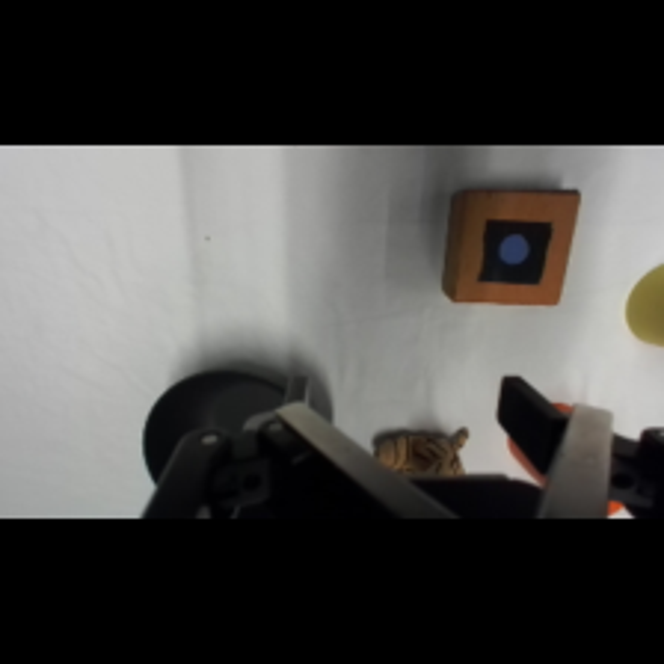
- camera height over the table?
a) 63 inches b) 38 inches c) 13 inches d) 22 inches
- c
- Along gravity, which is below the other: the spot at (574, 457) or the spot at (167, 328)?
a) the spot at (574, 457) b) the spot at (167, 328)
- b
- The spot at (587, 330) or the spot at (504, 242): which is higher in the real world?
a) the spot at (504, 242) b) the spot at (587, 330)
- a
